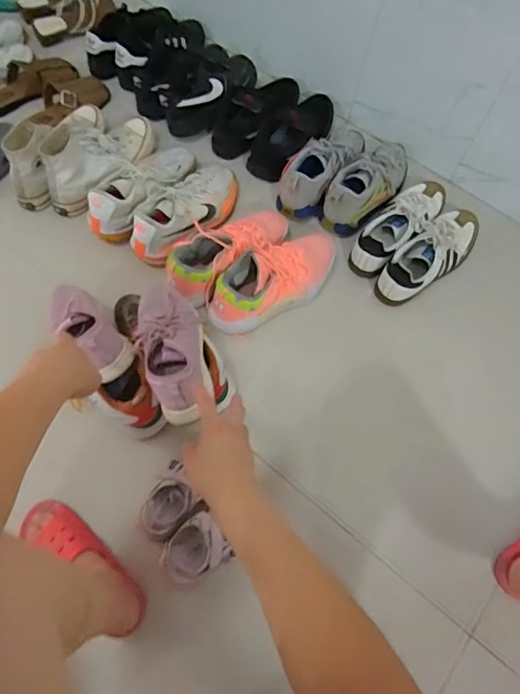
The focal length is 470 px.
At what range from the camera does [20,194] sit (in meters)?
1.051

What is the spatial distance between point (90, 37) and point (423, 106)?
0.859m

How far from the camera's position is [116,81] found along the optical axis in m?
1.297

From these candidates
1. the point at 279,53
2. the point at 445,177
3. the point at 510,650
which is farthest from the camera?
the point at 279,53

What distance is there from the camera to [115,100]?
127.4 cm

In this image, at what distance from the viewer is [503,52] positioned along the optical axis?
0.954m

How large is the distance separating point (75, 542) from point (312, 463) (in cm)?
42.4

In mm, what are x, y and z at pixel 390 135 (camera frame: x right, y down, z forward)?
(346, -561, 1247)

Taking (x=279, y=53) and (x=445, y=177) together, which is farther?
(x=279, y=53)

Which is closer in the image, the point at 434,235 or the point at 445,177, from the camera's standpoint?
the point at 434,235

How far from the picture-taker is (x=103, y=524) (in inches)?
34.43

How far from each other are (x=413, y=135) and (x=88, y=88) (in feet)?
2.803

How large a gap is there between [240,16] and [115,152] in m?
0.622

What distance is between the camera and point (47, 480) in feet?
2.784

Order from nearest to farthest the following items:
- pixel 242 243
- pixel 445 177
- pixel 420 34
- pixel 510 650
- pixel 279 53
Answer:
pixel 510 650, pixel 242 243, pixel 420 34, pixel 445 177, pixel 279 53

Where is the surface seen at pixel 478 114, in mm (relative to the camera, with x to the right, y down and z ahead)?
(485, -516, 1046)

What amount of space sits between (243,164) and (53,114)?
512 mm

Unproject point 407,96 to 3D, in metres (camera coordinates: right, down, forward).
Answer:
(0.365, -0.620, 1.167)

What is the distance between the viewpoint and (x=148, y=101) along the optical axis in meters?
1.200

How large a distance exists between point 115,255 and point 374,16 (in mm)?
846

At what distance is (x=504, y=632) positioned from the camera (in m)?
0.736

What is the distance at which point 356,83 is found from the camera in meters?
1.228

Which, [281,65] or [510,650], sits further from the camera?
[281,65]
